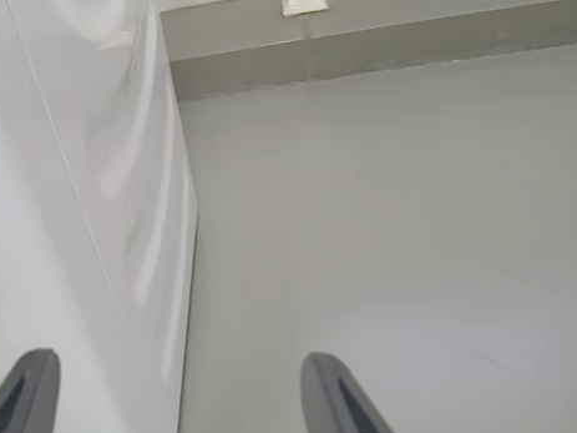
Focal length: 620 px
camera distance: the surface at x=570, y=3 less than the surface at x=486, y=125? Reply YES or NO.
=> NO
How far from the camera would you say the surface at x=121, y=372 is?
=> The camera is 347 millimeters from the surface at x=121, y=372.
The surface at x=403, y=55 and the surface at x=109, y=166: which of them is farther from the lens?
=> The surface at x=403, y=55 is farther.
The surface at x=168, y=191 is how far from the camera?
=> 551 millimeters from the camera.
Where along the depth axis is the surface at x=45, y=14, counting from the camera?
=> Depth: 283 millimeters.
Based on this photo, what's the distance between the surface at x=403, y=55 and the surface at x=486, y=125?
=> About 229 millimeters apart.
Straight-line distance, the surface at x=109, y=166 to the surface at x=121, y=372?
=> About 123 millimeters, straight-line.
